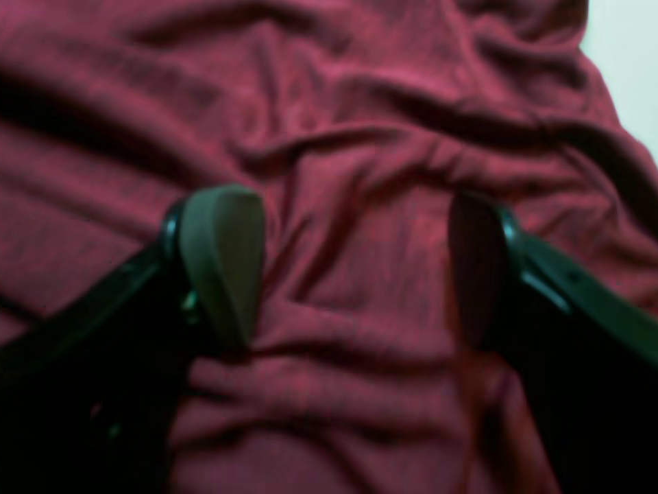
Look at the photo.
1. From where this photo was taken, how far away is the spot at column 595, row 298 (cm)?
6.2 cm
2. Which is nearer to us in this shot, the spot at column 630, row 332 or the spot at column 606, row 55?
the spot at column 630, row 332
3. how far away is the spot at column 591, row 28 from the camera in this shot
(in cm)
17.4 cm
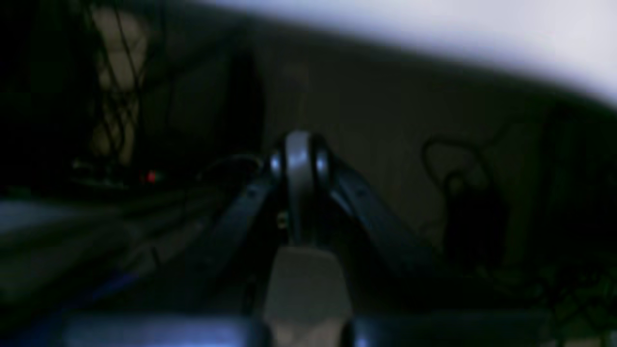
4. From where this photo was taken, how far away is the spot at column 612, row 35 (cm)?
8.4 cm
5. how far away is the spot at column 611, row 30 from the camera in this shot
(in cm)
8.3 cm
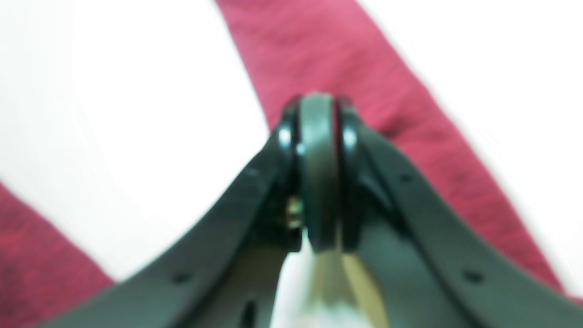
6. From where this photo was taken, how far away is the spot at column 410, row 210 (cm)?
7.0 cm
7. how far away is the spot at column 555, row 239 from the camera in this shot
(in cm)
12.4 cm
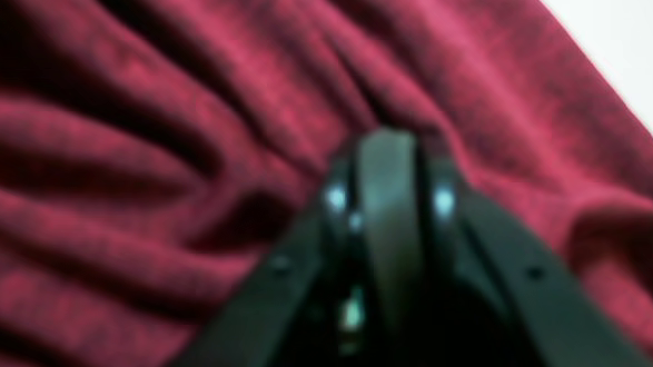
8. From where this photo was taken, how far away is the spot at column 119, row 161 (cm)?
12.4 cm
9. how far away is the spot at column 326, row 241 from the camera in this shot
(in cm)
9.3 cm
